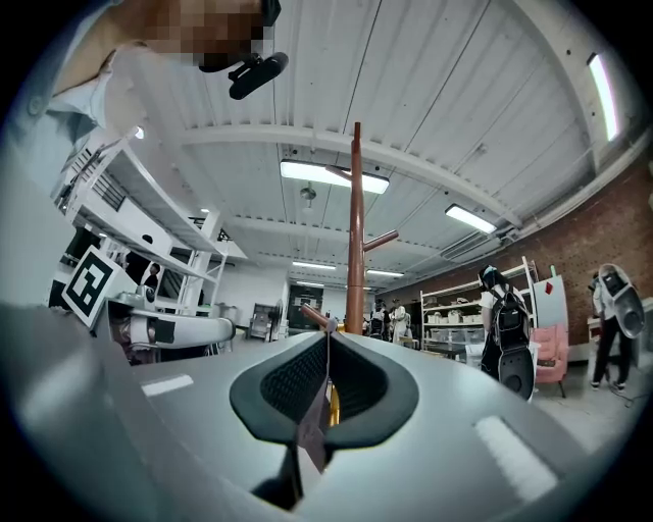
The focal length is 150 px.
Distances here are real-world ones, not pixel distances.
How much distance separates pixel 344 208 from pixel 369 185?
1010 mm

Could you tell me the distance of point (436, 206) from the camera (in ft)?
7.171

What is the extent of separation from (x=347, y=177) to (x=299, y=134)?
139.5 cm

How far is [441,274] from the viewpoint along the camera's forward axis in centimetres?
405.4

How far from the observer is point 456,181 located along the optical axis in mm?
1522

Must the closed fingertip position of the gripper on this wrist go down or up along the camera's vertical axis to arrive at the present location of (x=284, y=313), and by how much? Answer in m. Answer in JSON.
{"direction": "down", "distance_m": 1.742}

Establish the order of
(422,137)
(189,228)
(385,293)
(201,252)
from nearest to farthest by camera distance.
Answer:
1. (422,137)
2. (189,228)
3. (201,252)
4. (385,293)

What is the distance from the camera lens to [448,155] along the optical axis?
135.3 cm

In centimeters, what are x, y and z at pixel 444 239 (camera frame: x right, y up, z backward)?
(265.4, 42.8, -303.0)

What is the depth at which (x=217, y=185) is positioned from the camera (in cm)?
216.6

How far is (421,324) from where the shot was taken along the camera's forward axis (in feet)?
13.855

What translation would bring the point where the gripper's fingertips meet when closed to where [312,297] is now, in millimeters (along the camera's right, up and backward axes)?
(-498, -1243, -4847)

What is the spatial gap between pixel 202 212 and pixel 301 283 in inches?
146.77

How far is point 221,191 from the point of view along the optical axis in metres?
2.308

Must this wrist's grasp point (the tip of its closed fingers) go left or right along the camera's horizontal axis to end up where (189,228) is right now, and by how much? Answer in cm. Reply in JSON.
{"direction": "left", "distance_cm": 159.1}

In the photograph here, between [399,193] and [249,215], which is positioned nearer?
[399,193]

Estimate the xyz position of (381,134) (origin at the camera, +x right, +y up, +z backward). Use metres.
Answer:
(0.562, 1.317, -1.334)

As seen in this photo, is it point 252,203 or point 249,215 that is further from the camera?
point 249,215

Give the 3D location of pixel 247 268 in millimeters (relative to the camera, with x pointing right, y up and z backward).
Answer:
(-2807, -379, -5005)

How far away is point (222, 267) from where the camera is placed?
7.009ft

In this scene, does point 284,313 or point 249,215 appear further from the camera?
point 284,313

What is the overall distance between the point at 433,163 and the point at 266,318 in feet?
18.609

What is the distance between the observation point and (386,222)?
2822 mm

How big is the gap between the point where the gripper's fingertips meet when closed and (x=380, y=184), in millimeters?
1771

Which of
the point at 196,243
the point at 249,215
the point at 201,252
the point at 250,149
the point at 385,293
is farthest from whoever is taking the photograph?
the point at 385,293

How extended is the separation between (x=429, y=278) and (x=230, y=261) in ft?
22.393

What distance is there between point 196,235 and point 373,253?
387.0 centimetres
